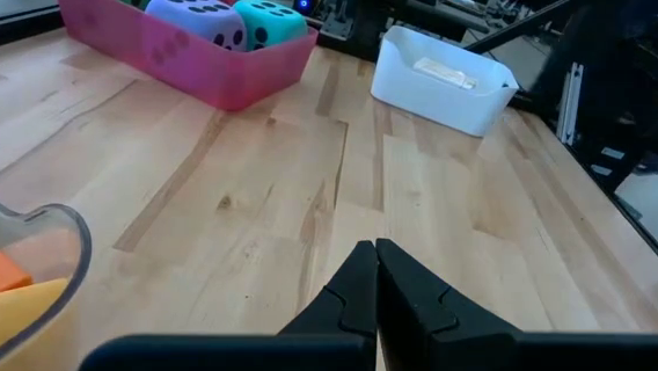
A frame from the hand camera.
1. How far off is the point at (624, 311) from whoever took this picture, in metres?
0.31 metres
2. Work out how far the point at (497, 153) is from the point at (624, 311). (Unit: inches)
10 inches
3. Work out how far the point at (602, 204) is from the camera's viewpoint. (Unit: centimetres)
46 centimetres
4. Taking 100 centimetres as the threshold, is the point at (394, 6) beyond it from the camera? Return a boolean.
false
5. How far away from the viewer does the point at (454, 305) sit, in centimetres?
7 centimetres
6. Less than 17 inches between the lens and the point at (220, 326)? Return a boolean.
true
